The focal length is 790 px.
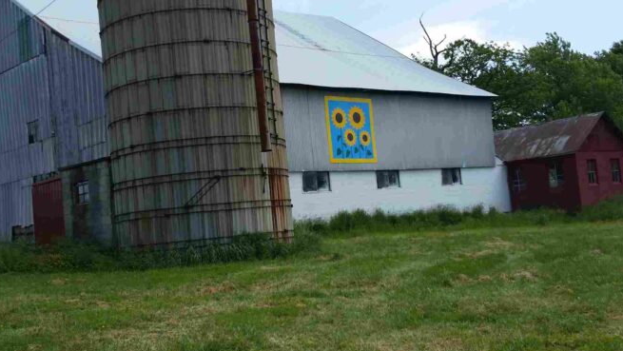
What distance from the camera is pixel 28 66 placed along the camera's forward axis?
28193 millimetres

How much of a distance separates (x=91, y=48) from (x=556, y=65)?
46186mm

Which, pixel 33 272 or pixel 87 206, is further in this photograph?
pixel 87 206

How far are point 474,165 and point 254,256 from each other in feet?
65.5

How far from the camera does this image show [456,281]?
14171mm

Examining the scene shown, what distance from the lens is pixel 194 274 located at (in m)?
16.9

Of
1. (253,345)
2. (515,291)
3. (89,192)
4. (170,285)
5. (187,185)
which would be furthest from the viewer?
(89,192)

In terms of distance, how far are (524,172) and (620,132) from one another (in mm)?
5354

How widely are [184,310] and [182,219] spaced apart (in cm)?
739

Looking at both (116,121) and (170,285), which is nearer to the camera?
(170,285)

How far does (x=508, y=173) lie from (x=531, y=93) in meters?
18.3

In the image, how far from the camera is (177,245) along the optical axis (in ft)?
64.1

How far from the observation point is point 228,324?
10.8m

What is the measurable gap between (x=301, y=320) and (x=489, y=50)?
47931 mm

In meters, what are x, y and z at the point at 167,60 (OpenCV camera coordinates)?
(-3.60, -2.89, 19.89)

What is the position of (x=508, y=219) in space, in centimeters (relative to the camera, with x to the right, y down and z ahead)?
(832, 185, 3351)

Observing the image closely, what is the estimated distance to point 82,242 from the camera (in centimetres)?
2309

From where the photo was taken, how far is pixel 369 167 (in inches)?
1259

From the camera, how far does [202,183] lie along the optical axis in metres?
19.6

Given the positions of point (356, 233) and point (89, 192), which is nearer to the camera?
point (89, 192)

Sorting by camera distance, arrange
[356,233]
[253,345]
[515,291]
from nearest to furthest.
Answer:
[253,345] → [515,291] → [356,233]

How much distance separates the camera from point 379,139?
107 ft

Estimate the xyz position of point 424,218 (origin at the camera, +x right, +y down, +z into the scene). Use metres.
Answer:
(4.68, 1.77, 32.78)
